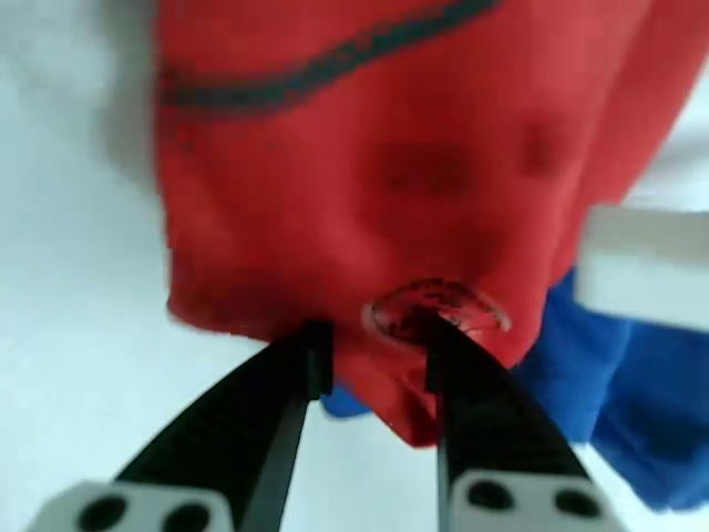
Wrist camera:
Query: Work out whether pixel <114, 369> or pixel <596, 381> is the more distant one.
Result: pixel <114, 369>
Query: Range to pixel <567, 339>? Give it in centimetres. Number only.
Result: 13.3
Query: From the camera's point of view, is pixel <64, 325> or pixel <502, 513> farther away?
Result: pixel <64, 325>
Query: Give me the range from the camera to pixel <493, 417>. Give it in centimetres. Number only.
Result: 9.3
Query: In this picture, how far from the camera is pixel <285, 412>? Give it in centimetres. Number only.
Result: 9.8
